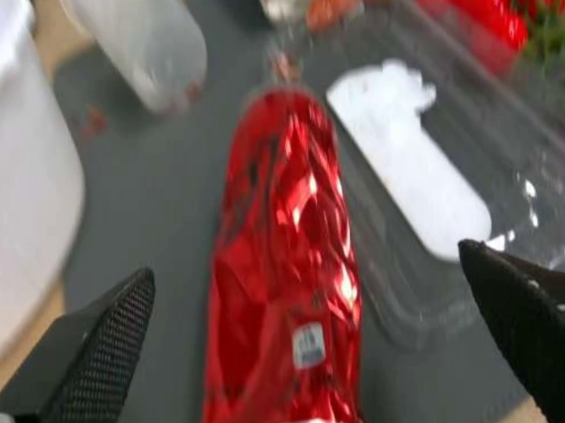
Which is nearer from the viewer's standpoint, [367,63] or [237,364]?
[237,364]

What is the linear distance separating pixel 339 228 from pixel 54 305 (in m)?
0.180

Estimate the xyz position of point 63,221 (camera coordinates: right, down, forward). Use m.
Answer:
(-0.138, 0.005, 0.226)

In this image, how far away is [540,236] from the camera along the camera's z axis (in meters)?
0.179

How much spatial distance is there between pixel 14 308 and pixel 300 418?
0.604 ft

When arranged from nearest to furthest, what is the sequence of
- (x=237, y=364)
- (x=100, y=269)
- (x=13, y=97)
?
(x=237, y=364) → (x=13, y=97) → (x=100, y=269)

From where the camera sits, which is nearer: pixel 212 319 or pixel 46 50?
pixel 212 319

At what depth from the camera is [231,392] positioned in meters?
0.128

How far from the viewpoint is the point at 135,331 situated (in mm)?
103

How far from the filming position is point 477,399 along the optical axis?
15.5 centimetres

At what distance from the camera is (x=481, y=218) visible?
0.190m

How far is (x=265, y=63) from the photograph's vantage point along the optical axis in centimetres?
27.9

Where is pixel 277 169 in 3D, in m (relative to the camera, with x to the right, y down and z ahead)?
(-0.002, -0.014, 0.166)

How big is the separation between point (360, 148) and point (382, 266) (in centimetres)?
6.5

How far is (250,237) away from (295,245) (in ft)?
0.069

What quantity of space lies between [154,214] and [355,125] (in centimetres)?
13.9

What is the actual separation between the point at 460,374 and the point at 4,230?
0.740 ft

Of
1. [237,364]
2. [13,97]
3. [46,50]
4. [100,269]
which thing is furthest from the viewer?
[46,50]

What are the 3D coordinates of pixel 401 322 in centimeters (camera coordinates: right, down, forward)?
(5.6, 3.9, 17.3)

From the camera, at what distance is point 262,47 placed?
1.039 feet

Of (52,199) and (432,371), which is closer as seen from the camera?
(432,371)

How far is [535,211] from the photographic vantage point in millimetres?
184

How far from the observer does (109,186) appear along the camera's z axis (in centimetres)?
26.4
